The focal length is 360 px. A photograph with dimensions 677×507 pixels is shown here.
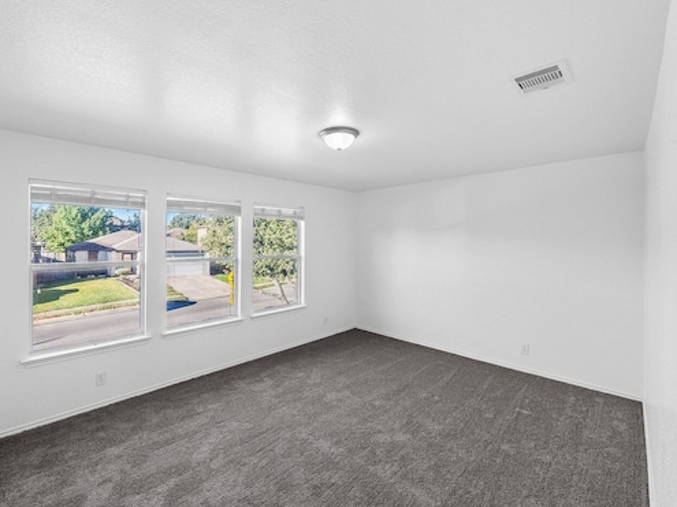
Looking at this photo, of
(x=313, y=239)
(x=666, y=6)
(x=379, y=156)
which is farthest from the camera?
(x=313, y=239)

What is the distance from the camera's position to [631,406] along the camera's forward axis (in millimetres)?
3585

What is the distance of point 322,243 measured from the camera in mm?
5647

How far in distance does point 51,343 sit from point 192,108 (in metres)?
2.52

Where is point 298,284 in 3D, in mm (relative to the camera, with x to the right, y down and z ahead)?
(-620, 466, 5426)

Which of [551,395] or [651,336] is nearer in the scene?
[651,336]

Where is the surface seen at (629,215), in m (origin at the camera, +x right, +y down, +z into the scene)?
(2.90, -0.39, 3.71)

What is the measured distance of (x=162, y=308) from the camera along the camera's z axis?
3758 millimetres

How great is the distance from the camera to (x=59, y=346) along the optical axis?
3156 mm

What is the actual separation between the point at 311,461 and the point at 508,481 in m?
1.31

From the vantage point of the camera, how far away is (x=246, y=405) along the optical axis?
3417 mm

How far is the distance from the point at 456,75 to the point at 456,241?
3291 millimetres

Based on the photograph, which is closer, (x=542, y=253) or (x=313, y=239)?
(x=542, y=253)

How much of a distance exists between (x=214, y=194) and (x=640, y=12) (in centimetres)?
385

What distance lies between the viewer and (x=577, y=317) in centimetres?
407

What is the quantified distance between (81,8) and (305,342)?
186 inches

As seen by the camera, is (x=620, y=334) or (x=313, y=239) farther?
(x=313, y=239)

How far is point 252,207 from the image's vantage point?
181 inches

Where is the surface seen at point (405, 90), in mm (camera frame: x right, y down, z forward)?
(398, -986, 2139)

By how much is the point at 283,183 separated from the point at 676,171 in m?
4.21

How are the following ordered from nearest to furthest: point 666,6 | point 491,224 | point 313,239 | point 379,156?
point 666,6
point 379,156
point 491,224
point 313,239

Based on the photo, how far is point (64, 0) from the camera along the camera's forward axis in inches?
50.5

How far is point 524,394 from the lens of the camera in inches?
150
